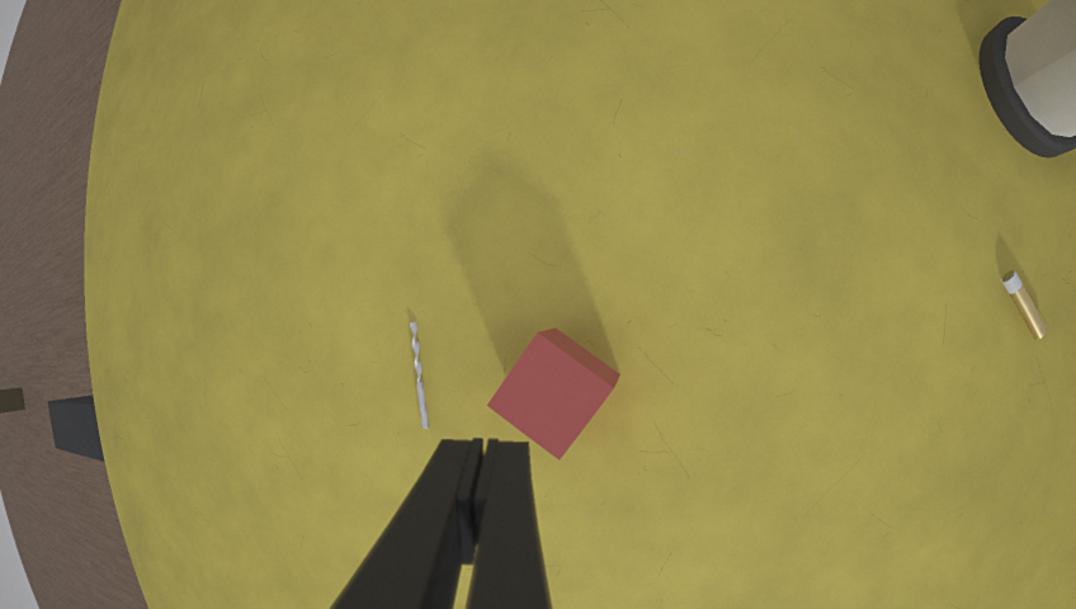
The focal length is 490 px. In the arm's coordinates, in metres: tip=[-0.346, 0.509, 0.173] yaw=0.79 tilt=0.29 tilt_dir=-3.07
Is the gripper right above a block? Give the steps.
Block: pixel (553, 391)
Where the gripper would land: (562, 395)
Offset right in the picture ≈ -0.004 m
Offset up in the picture ≈ 0.001 m
Picture right, in the arm's axes = (cos(yaw), sin(yaw)) = (cos(0.79), sin(0.79)) = (0.704, 0.710)
Picture up, in the arm's axes = (-sin(yaw), cos(yaw)) = (-0.710, 0.704)
Move = offset right * picture right + offset up * picture up = -0.004 * (0.704, 0.710) + 0.001 * (-0.710, 0.704) = (-0.004, -0.002) m
Target = tip + move = (-0.346, 0.509) + (-0.004, -0.002) = (-0.350, 0.507) m
Length of the move = sqrt((-0.004)^2 + (-0.002)^2) = 0.004 m
Lined up (within 0.02 m)? 0.004 < 0.02, so yes
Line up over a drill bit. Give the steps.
Drill bit: pixel (420, 379)
Where the gripper would land: (562, 395)
Offset right in the picture ≈ -0.086 m
Offset up in the picture ≈ -0.003 m
Picture right, in the arm's axes = (cos(yaw), sin(yaw)) = (cos(0.79), sin(0.79)) = (0.704, 0.710)
Picture up, in the arm's axes = (-sin(yaw), cos(yaw)) = (-0.710, 0.704)
Move = offset right * picture right + offset up * picture up = -0.086 * (0.704, 0.710) + (-0.003) * (-0.710, 0.704) = (-0.058, -0.063) m
Target = tip + move = (-0.346, 0.509) + (-0.058, -0.063) = (-0.404, 0.446) m
Length of the move = sqrt((-0.058)^2 + (-0.063)^2) = 0.086 m
Lined up before the move (within 0.02 m)? 0.086 >= 0.02, so no
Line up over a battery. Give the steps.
Battery: pixel (1024, 305)
Where the gripper would land: (562, 395)
Offset right in the picture ≈ 0.258 m
Offset up in the picture ≈ 0.040 m
Picture right, in the arm's axes = (cos(yaw), sin(yaw)) = (cos(0.79), sin(0.79)) = (0.704, 0.710)
Picture up, in the arm's axes = (-sin(yaw), cos(yaw)) = (-0.710, 0.704)
Move = offset right * picture right + offset up * picture up = 0.258 * (0.704, 0.710) + 0.040 * (-0.710, 0.704) = (0.153, 0.211) m
Target = tip + move = (-0.346, 0.509) + (0.153, 0.211) = (-0.193, 0.720) m
Length of the move = sqrt(0.153^2 + 0.211^2) = 0.261 m
Lined up before the move (within 0.02 m)? 0.261 >= 0.02, so no
